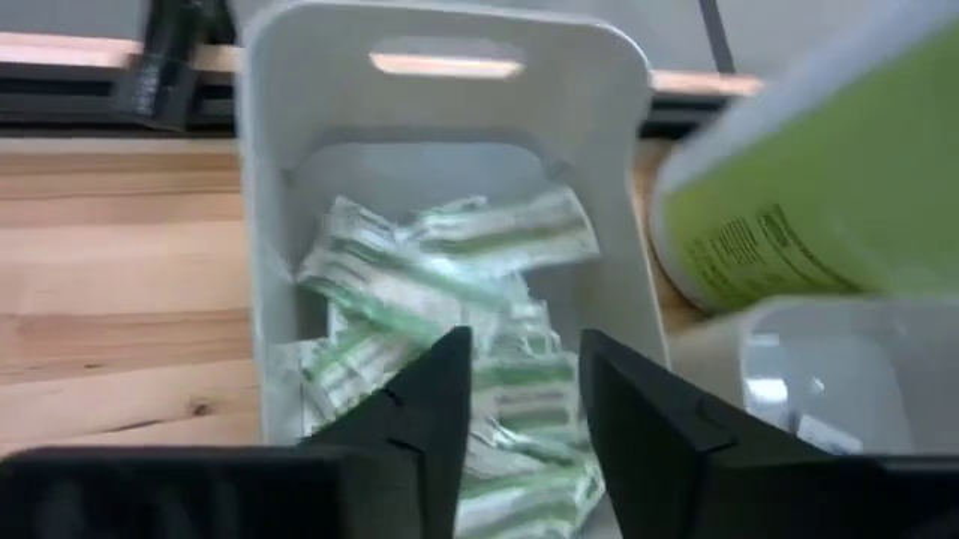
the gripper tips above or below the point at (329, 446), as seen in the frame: above
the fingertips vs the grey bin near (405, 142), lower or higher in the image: lower
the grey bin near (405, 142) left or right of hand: left
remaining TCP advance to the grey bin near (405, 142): 5.1 in
